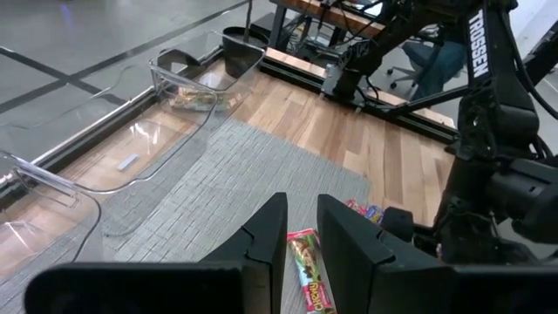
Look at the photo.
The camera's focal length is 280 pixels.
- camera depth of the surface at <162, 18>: 9.8 feet
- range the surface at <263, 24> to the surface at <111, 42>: 4.4 feet
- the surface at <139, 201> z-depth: 1.3 feet
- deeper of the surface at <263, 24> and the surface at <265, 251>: the surface at <263, 24>
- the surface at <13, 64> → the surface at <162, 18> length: 4.9 feet
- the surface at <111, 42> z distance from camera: 7.8 feet
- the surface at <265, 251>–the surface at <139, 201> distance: 1.3 feet
